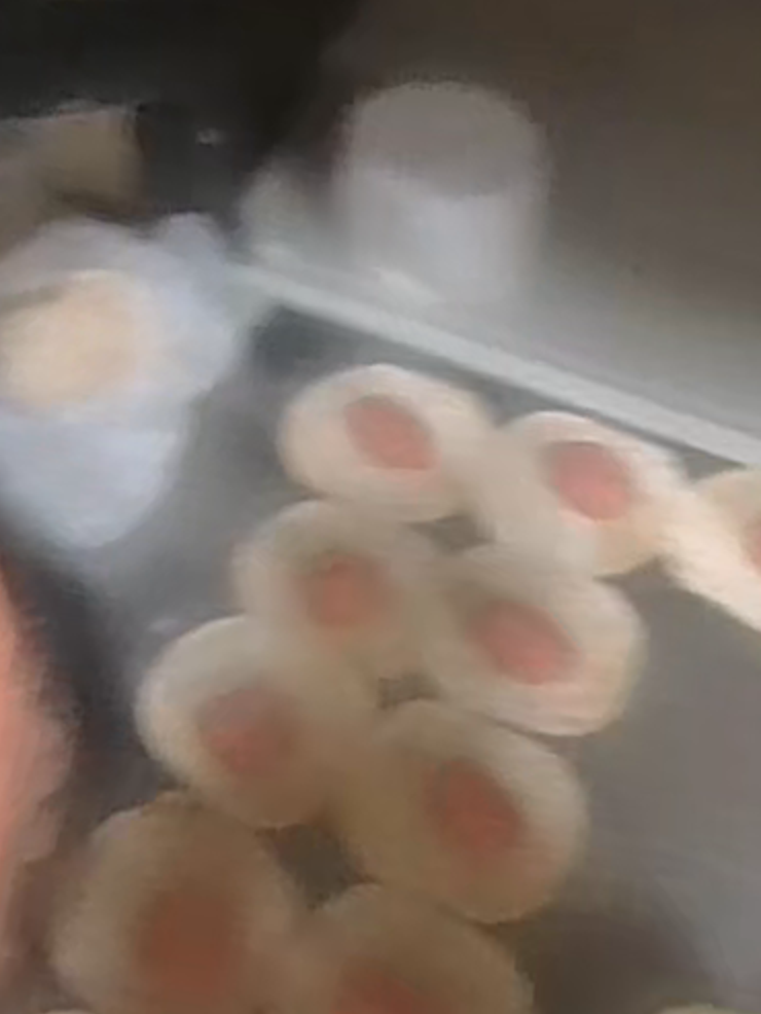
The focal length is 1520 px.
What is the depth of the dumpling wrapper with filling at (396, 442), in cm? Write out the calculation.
Opposite edges: (284, 407), (470, 465)
Actual size ≈ 8.3 cm
Size in the image = √((470 − 284)² + (465 − 407)²) = 195 px
Distance = focal length × actual size ÷ size in the image = 1520 × 8.3 ÷ 195 = 64.7 cm
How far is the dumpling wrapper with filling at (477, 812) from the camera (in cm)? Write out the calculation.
Opposite edges: (355, 756), (582, 850)
Actual size ≈ 9.2 cm
Size in the image = √((582 − 355)² + (850 − 756)²) = 246 px
Distance = focal length × actual size ÷ size in the image = 1520 × 9.2 ÷ 246 = 56.8 cm
